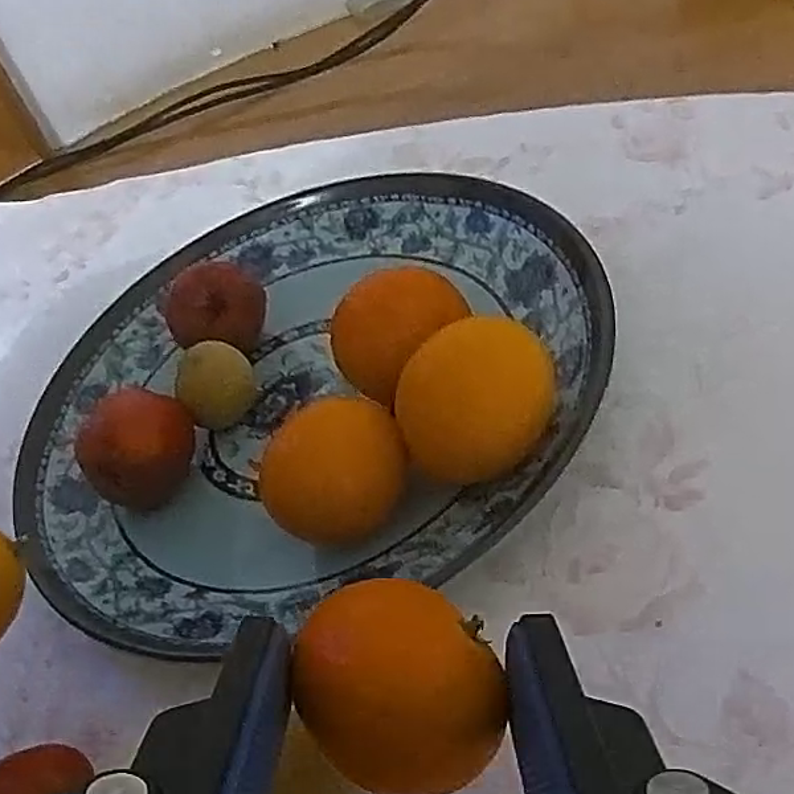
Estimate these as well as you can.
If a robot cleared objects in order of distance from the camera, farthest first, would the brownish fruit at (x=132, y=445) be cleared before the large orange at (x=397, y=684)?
yes
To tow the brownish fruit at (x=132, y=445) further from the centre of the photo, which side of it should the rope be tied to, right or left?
left
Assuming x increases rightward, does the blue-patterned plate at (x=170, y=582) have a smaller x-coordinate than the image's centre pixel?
yes
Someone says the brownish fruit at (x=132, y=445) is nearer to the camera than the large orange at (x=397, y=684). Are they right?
no
